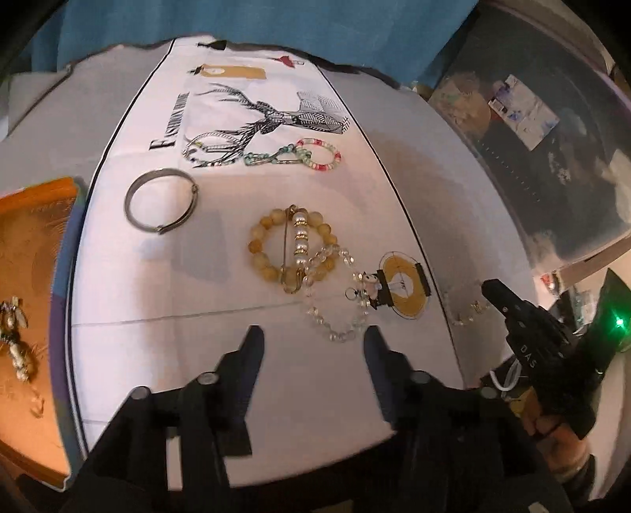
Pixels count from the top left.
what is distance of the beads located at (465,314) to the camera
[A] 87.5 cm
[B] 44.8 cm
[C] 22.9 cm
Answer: C
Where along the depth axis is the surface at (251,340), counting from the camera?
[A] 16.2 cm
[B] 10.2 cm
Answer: B
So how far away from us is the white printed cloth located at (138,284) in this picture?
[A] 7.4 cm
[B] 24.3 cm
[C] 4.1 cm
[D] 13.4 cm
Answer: D
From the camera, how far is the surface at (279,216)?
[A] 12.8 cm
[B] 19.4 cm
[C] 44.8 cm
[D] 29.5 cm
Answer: B
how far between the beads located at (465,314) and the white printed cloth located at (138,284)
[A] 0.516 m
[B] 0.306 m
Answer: B
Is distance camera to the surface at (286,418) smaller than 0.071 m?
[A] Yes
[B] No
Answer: B
